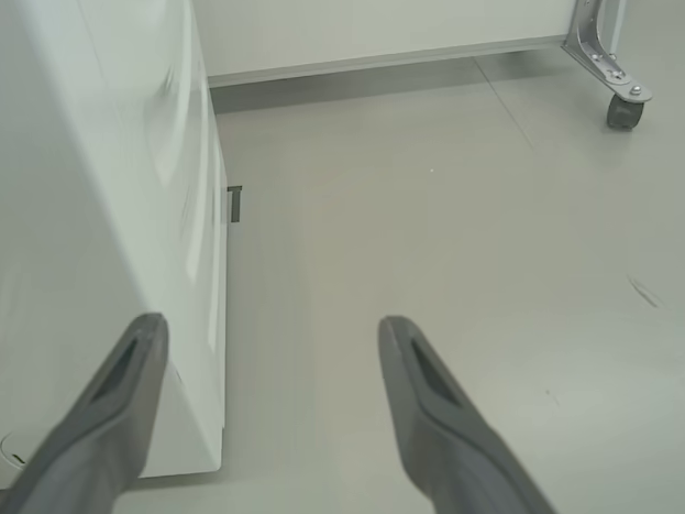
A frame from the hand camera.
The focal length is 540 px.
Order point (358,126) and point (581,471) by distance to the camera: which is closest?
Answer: Of point (358,126) and point (581,471), the camera is closer to point (581,471).
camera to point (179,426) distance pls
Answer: Point (179,426) sits 0.393 metres from the camera.
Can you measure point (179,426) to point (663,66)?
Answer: The straight-line distance between point (179,426) and point (663,66) is 1.024 metres.
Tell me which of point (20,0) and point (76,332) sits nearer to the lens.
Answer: Point (20,0) and point (76,332) differ in depth, and the closer of them is point (20,0).
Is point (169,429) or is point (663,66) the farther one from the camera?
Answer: Comparing point (663,66) and point (169,429), the more distant object is point (663,66).
